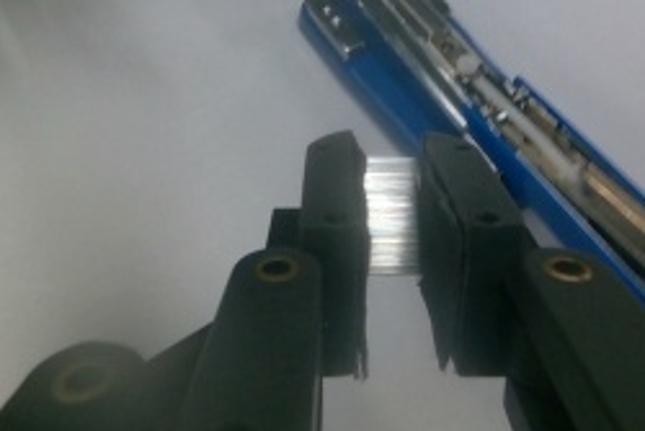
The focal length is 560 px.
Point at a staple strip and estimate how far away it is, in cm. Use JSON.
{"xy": [390, 210], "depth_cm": 9.4}
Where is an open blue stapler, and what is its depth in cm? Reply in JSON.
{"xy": [514, 125], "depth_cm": 18.2}
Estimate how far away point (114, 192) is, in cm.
21.0
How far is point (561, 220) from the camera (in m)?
0.165
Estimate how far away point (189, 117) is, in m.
0.230
